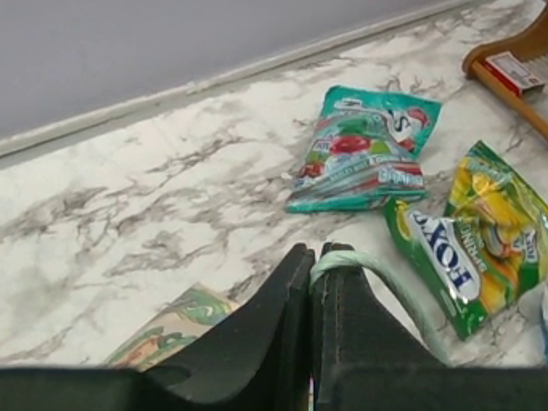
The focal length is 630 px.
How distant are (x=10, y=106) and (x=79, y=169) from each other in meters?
0.091

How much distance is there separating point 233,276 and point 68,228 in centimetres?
15.5

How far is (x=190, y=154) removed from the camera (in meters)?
0.641

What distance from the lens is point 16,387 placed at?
3.5 centimetres

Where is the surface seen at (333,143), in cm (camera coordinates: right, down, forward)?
(5.6, -5.8, 58.8)

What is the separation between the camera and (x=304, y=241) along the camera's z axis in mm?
569

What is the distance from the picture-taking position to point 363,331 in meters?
0.091

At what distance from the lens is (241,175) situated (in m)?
0.623

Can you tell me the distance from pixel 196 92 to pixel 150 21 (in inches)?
3.69

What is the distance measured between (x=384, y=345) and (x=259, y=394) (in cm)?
2.4

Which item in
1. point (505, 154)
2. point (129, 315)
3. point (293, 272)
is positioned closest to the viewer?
point (293, 272)

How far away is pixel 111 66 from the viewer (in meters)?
0.661

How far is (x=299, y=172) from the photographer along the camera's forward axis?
602 millimetres

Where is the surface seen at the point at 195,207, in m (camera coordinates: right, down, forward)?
(-0.071, 0.002, 0.595)

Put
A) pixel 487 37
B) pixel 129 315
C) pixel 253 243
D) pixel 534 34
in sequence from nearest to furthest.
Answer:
pixel 129 315 < pixel 253 243 < pixel 534 34 < pixel 487 37

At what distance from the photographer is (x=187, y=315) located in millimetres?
342

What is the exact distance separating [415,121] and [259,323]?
1.838 ft

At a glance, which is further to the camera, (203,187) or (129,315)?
(203,187)

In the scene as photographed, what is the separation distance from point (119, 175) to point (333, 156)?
0.205 meters

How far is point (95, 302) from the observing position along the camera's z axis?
0.527 meters

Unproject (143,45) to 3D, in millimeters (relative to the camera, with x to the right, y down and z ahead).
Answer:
(-133, -165, 663)

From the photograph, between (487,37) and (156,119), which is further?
(487,37)

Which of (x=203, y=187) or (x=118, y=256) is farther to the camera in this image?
(x=203, y=187)
